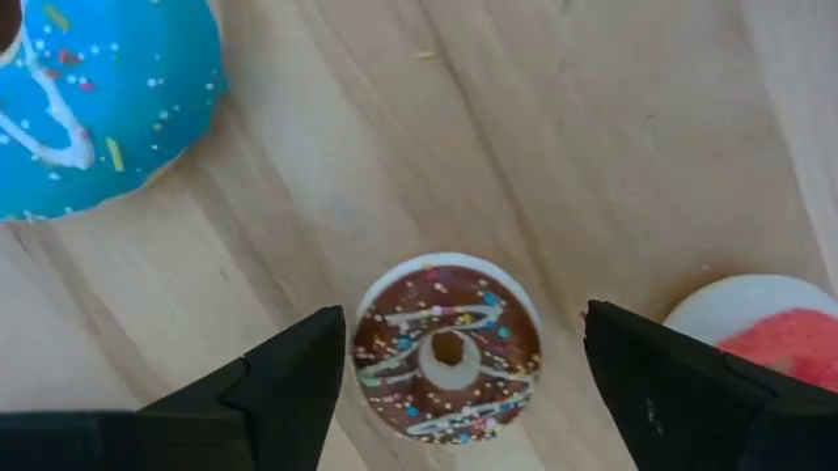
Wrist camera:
**Question:** If you slide a card upward over the picture from the bottom, which of the small blue donut near (114, 83) or the small brown donut near (447, 351) disappears later? Answer in JSON.
**Answer:** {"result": "the small blue donut"}

**Question:** Plotting raw top-origin pixel (x, y) centers on a standard y-up chart, which point sits nearer the chart's bottom, the small brown donut near (447, 351) or the small blue donut near (114, 83)? Answer in JSON.
**Answer:** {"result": "the small blue donut"}

**Question:** From the camera's view, which of the two is not the rightmost: the small blue donut near (114, 83) or the small brown donut near (447, 351)? Answer in JSON.
**Answer:** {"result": "the small blue donut"}

**Question:** Suppose this picture is shown in an ordinary, unmirrored preview. Does the small brown donut near (447, 351) appear on the right or left side of the small blue donut near (114, 83)? Answer in JSON.
**Answer:** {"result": "right"}

